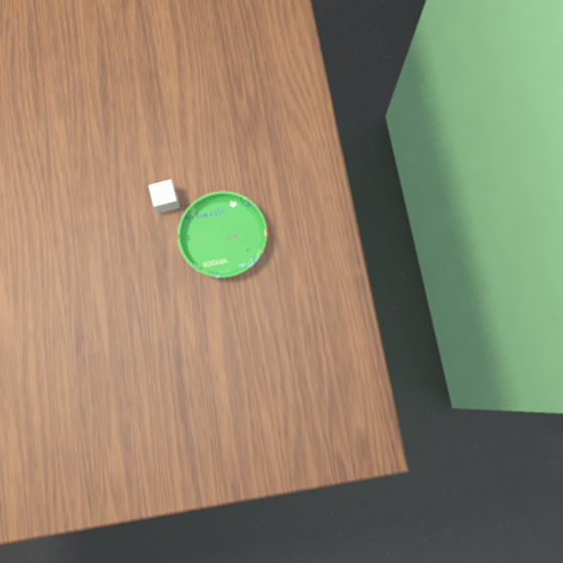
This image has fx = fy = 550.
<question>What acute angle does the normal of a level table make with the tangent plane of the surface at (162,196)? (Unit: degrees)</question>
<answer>90</answer>
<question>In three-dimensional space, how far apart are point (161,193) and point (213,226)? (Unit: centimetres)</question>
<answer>6</answer>
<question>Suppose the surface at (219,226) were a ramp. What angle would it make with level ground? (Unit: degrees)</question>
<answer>0</answer>
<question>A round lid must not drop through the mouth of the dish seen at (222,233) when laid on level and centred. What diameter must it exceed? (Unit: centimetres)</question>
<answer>8</answer>
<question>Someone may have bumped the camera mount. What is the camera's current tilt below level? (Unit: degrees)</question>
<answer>78</answer>
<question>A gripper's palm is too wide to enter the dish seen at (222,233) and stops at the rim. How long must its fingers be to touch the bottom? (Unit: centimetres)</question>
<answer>1</answer>
